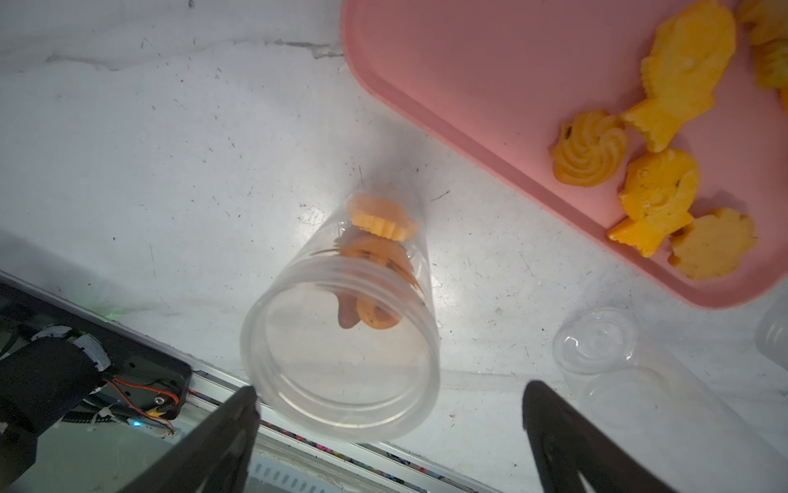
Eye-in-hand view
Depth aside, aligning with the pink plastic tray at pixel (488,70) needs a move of 55 mm to the right and 98 mm up.
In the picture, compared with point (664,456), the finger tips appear higher.
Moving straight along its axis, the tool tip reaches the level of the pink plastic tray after 119 mm.
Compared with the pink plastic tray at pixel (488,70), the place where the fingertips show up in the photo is lower.
